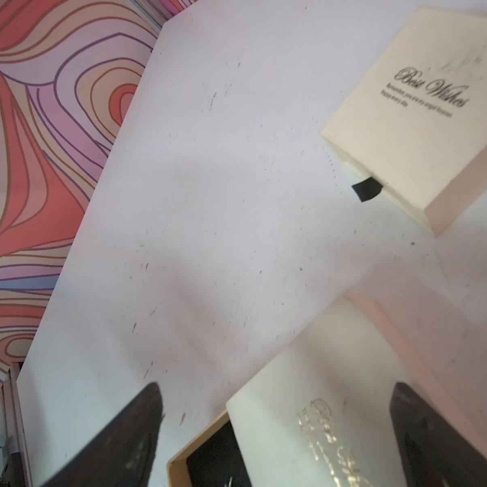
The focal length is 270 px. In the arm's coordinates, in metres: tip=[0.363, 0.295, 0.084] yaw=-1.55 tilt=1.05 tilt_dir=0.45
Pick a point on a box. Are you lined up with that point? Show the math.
Box: at (471, 83)
Where the gripper would land if lowered straight down: (324, 395)
Offset right in the image ~ 0.085 m
Offset up in the image ~ 0.117 m
Image right, in the arm's axes = (cos(yaw), sin(yaw)) = (cos(-1.55), sin(-1.55)) = (0.021, -1.000)
Image up, in the arm's axes = (-sin(yaw), cos(yaw)) = (1.000, 0.021)
Move = offset right * image right + offset up * image up = 0.085 * (0.021, -1.000) + 0.117 * (1.000, 0.021) = (0.119, -0.083) m
Target = tip + move = (0.363, 0.295) + (0.119, -0.083) = (0.482, 0.212) m
Distance to move = sqrt(0.119**2 + (-0.083)**2) = 0.145 m
Lined up (within 0.02 m)? 0.145 >= 0.02, so no
